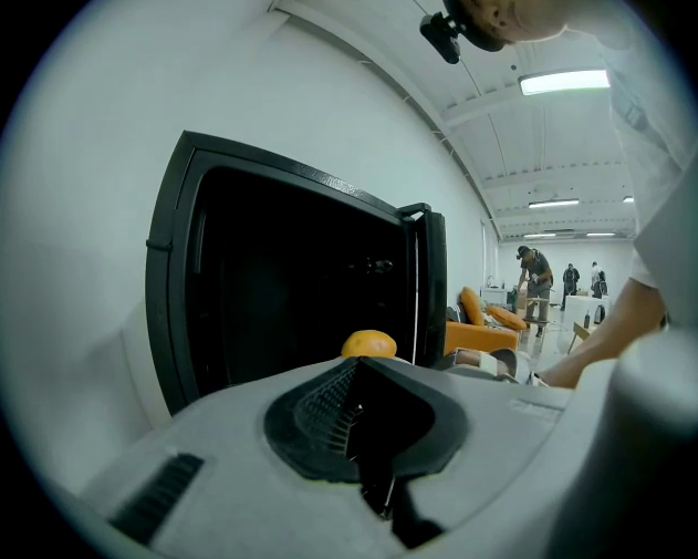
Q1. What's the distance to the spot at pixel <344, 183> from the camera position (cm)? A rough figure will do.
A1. About 20 cm from the camera.

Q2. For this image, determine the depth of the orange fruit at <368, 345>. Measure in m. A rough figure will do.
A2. About 0.24 m.

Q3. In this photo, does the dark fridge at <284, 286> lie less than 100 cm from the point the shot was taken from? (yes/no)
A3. Yes.

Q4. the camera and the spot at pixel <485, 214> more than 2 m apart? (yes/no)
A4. Yes.

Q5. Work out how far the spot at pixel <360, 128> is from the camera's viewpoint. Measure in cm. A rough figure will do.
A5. Close to 80 cm.

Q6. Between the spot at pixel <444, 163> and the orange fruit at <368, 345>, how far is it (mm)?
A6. About 2303 mm apart.

